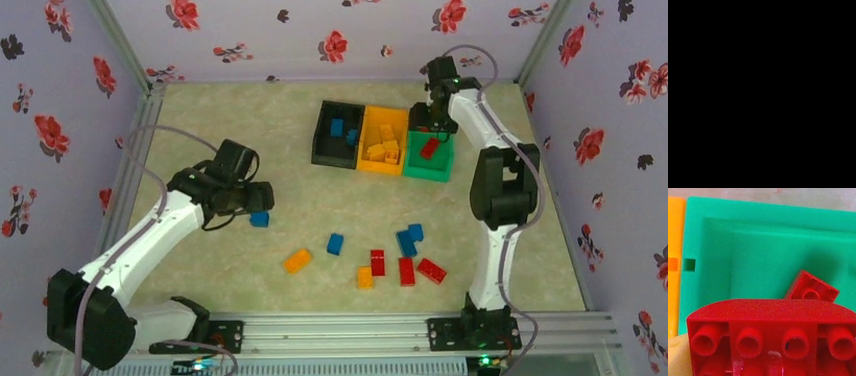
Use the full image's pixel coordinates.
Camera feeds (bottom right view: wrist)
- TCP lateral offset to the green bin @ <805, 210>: right by 1.7 centimeters
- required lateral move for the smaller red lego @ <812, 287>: right
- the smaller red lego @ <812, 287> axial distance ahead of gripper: 6.7 centimeters
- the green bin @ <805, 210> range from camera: 10.6 centimeters
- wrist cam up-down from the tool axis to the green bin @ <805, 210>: up by 4.9 centimeters
